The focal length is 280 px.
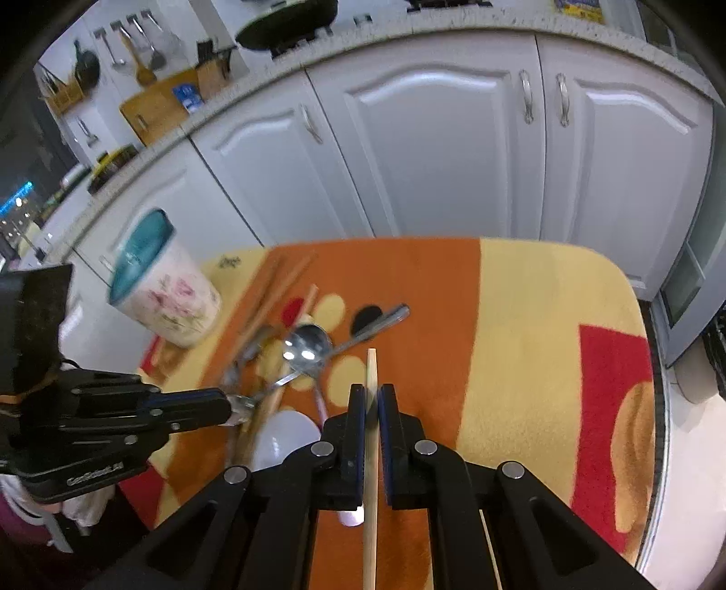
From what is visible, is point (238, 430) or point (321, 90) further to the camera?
point (321, 90)

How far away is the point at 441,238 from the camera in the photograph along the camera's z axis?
26.2 cm

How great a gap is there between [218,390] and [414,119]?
55.2cm

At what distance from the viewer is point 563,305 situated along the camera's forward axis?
0.180m

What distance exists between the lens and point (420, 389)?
186 millimetres

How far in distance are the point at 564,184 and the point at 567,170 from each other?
0.114 feet

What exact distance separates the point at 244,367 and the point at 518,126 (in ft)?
1.913

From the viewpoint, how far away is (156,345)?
1.090ft

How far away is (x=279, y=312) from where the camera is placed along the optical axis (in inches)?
10.82

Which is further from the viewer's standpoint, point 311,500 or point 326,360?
point 326,360

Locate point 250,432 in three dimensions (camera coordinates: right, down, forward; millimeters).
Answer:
(-93, 88, 201)

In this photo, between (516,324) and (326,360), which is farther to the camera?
(326,360)

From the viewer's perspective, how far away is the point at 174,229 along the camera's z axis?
24.4cm

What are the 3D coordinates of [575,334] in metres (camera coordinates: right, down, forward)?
(0.156, 0.008, 0.165)

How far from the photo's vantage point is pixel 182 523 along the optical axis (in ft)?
0.143

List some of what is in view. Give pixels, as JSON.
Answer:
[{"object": "thin pale wooden chopstick", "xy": [370, 522]}]

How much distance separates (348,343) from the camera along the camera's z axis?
0.222 meters

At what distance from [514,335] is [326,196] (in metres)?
0.645
